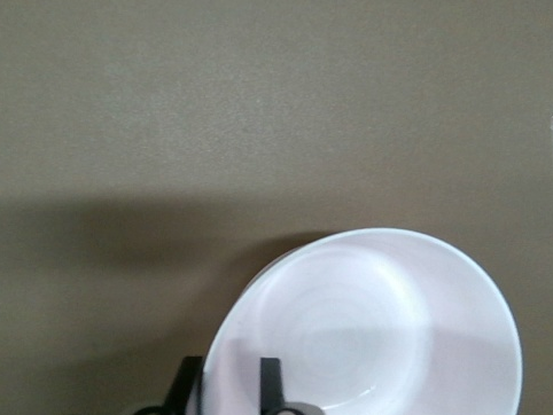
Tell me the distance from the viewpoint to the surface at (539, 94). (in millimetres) Estimated at 202 mm.
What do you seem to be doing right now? I seem to be grasping or releasing a bowl by its rim.
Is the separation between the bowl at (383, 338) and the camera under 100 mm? nope
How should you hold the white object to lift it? Pinch its rim gently, keeping it level.
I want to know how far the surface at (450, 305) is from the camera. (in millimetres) 169 mm.
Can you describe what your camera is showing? A shiny white bowl sits on a plain brownish-grey surface, with my dark gripper fingers at its left side and shadows falling to the left.
